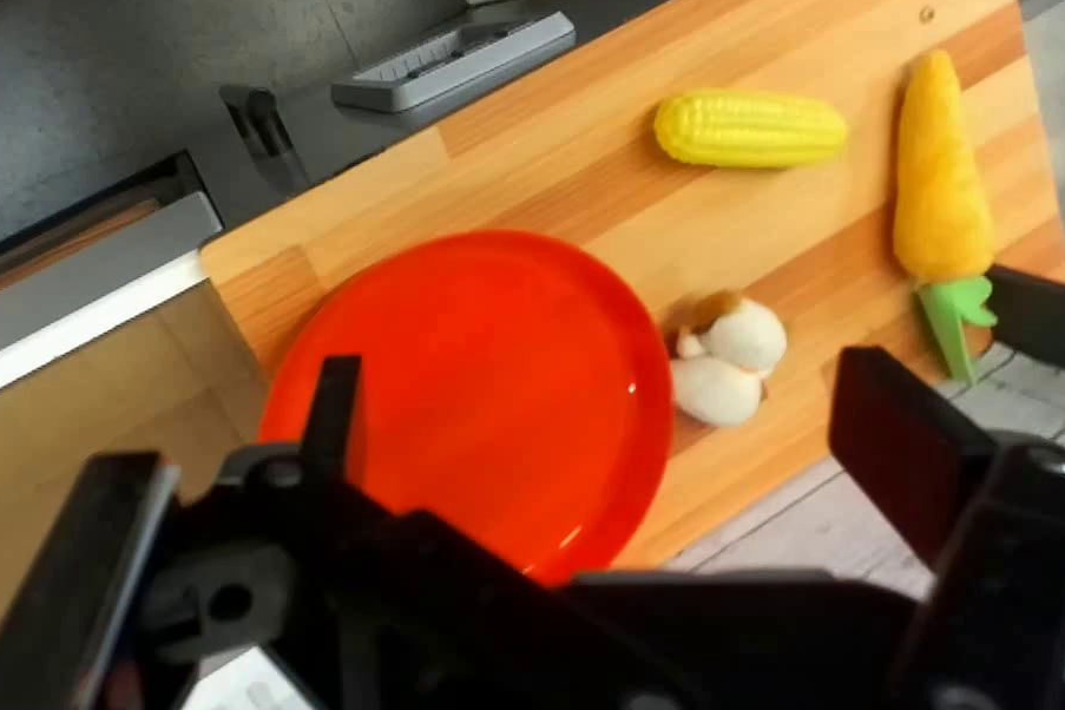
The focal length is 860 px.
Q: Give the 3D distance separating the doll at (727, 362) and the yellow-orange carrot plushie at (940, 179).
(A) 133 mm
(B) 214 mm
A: (A) 133 mm
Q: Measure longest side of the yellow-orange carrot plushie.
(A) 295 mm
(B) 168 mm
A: (B) 168 mm
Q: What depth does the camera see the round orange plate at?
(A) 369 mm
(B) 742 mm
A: (A) 369 mm
